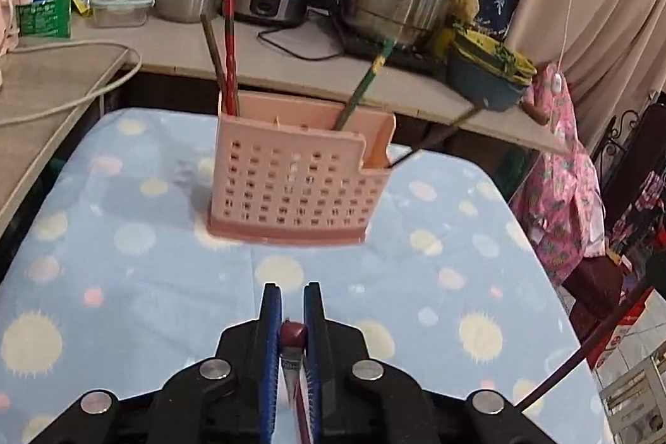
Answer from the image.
From the image, the width of the pink perforated utensil basket at pixel (x=292, y=180) is estimated at 179 millimetres.
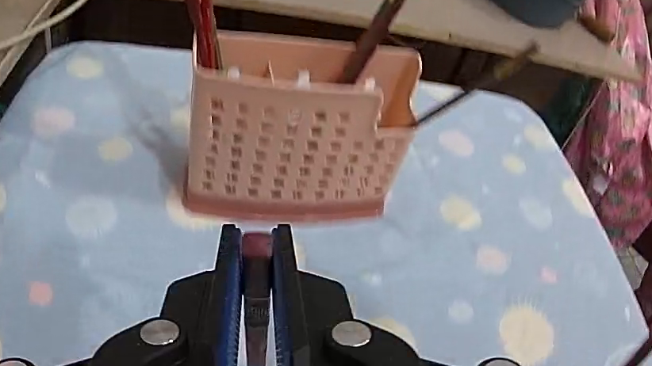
From the image, the width of the basket at pixel (x=283, y=145) is estimated at 180 millimetres.
